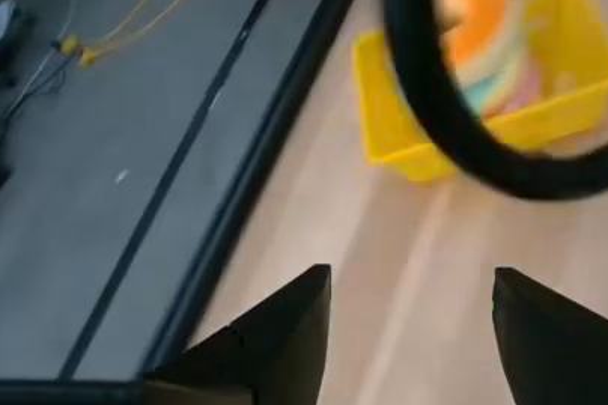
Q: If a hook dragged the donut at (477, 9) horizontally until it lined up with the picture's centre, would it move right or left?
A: Left.
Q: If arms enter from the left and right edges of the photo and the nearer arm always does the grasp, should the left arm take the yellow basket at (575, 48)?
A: No.
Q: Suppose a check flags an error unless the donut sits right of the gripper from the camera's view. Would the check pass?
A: Yes.
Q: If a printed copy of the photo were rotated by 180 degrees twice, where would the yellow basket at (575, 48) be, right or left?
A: Right.
